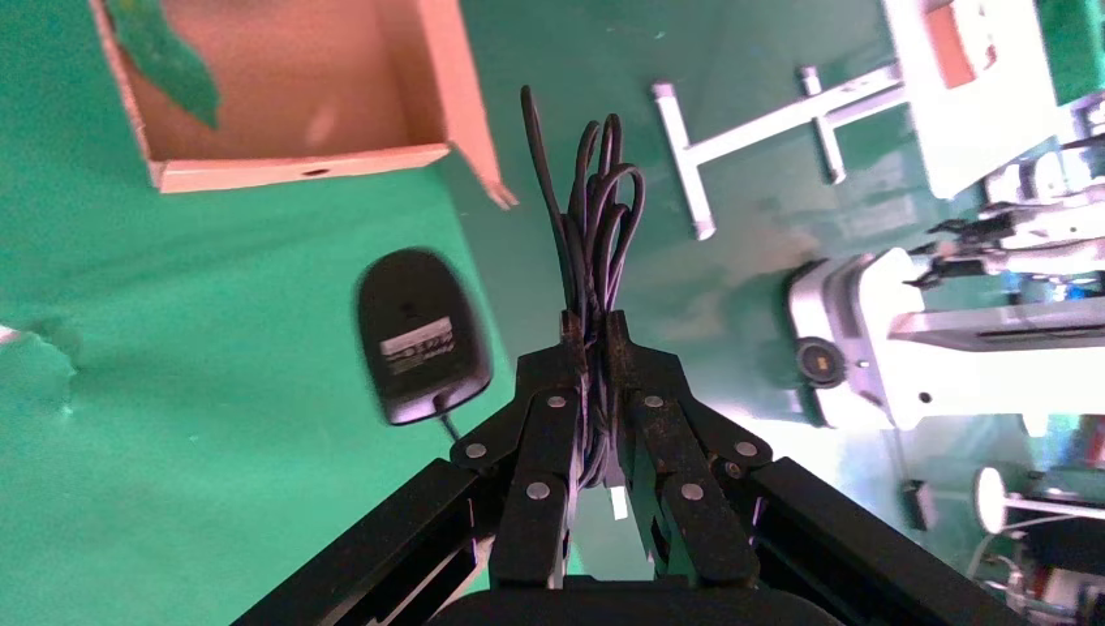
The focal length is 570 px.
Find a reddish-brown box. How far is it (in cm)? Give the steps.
Pixel: (300, 78)
Edge pixels: (123, 104), (482, 104)
Apparent size = 482 - 123 = 359 px
True size: about 22.1 cm
Distance = focal length * true size / apparent size = 570 * 22.1 / 359 = 35.1 cm
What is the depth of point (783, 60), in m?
0.705
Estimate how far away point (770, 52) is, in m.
0.688
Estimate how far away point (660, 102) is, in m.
0.564
